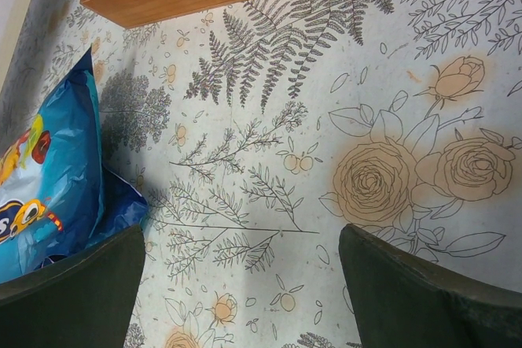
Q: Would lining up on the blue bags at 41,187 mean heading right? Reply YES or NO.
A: NO
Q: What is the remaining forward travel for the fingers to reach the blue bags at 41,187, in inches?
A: 3.4 inches
